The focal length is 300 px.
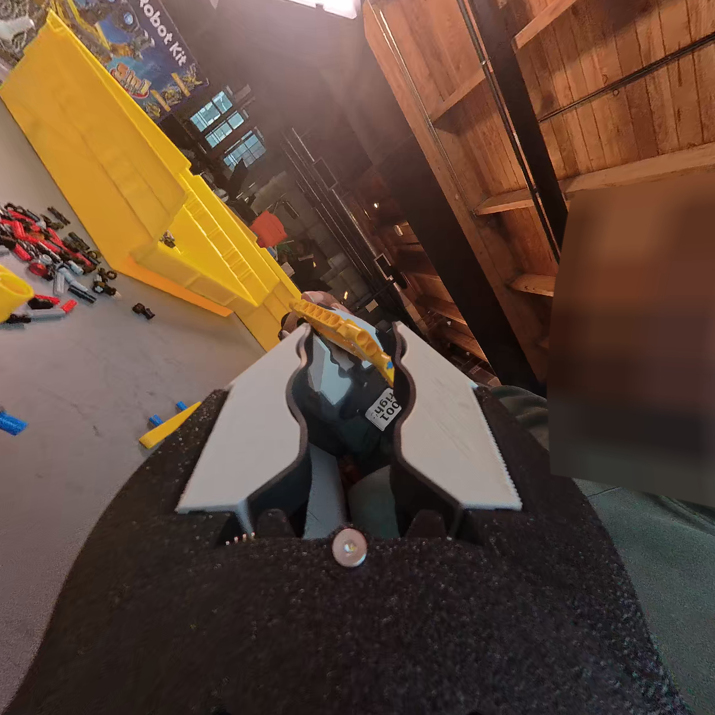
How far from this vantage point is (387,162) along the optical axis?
12.917 ft

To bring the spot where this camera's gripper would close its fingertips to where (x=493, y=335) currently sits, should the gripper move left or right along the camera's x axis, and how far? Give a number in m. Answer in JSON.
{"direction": "right", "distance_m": 2.151}

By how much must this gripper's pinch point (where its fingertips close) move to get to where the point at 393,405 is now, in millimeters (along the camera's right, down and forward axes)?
(36, 63, 150)

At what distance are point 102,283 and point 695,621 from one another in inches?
18.75

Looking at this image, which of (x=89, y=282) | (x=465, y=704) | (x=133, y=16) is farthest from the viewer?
(x=133, y=16)

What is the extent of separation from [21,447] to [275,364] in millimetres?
120

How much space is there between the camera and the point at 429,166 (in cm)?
377.9

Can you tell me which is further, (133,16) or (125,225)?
(133,16)

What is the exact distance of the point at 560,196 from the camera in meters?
2.71

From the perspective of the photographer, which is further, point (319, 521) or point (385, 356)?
point (319, 521)

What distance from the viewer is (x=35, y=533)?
0.366ft

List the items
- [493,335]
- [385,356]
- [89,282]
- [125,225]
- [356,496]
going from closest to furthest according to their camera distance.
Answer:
[385,356]
[89,282]
[125,225]
[356,496]
[493,335]

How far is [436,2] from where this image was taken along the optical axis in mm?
2716

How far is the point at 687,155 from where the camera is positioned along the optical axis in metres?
2.03

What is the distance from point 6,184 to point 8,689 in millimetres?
322

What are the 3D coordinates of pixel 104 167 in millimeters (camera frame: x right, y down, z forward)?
(-239, -180, 284)

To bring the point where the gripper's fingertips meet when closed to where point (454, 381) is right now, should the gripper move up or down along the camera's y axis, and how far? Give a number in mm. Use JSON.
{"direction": "down", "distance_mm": 22}

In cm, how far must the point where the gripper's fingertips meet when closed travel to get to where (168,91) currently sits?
70.4

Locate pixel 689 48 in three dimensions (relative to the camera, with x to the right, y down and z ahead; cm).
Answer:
(190.6, -177.4, 172.4)

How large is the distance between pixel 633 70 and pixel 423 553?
334.6 centimetres

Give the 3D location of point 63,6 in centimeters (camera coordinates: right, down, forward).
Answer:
(-38.4, -45.8, 39.2)

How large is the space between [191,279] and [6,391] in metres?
0.21

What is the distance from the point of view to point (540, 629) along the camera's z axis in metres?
0.04

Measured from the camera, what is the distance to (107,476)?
14.8 cm

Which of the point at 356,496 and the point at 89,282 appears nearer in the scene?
the point at 89,282

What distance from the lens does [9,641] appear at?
0.296 feet

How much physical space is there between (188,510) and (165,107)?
782mm
